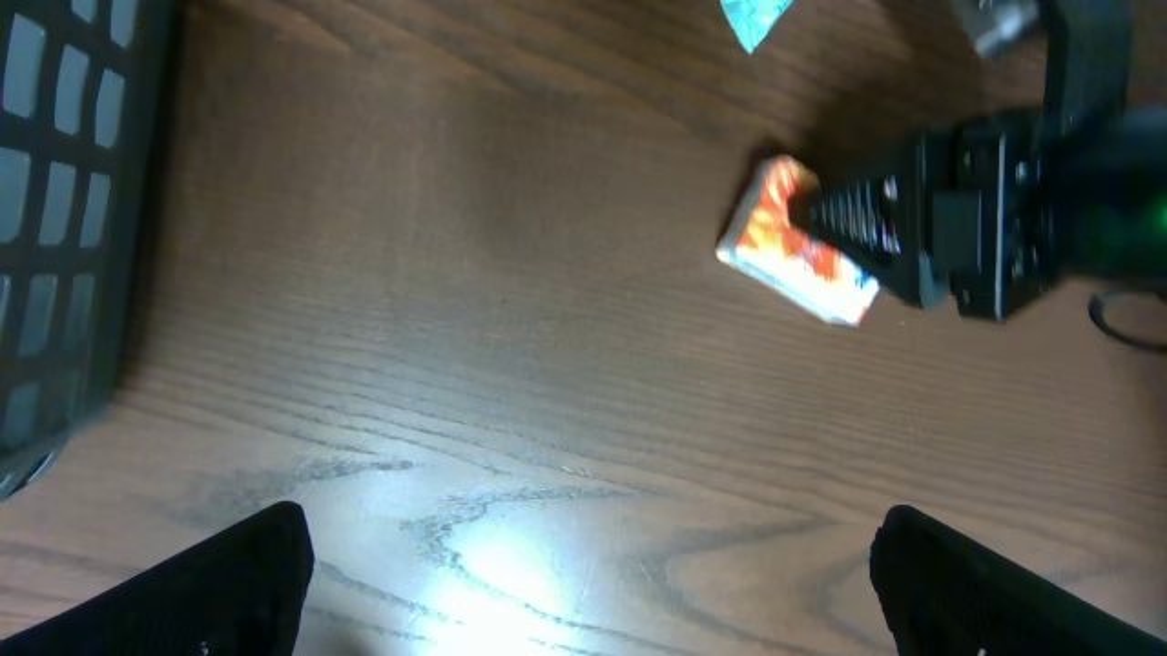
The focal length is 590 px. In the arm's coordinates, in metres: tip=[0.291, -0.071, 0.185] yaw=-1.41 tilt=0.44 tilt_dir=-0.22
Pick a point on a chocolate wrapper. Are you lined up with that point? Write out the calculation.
Chocolate wrapper: pixel (768, 248)
Spot straight below the gripper: (516, 377)
Error right in the picture ≈ 0.117 m
Error up in the picture ≈ 0.063 m
Picture right, in the arm's axes = (cos(yaw), sin(yaw)) = (cos(-1.41), sin(-1.41)) = (0.160, -0.987)
Picture up, in the arm's axes = (-sin(yaw), cos(yaw)) = (0.987, 0.160)
Move = error right * picture right + error up * picture up = 0.117 * (0.160, -0.987) + 0.063 * (0.987, 0.160) = (0.081, -0.105) m
New position = tip + move = (0.291, -0.071) + (0.081, -0.105) = (0.372, -0.176) m
Length of the move = sqrt(0.081^2 + (-0.105)^2) = 0.133 m
Lined up (within 0.02 m)? 0.133 >= 0.02, so no
